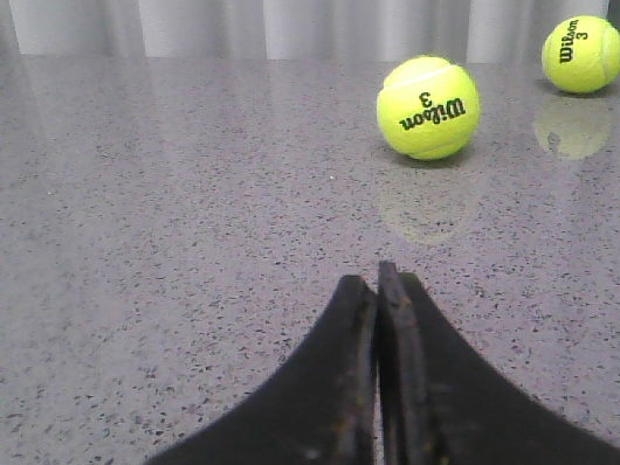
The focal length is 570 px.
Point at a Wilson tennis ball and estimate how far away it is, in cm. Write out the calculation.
Position in the image: (427, 99)
Edges: (377, 108), (480, 108)
Apparent size = 480 - 377 = 103 px
Physical size ~ 6.6 cm
Depth = focal length * physical size / apparent size = 570 * 6.6 / 103 = 36.5 cm
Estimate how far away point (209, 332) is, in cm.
23.2
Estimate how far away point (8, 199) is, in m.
0.344
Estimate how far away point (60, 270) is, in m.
0.274
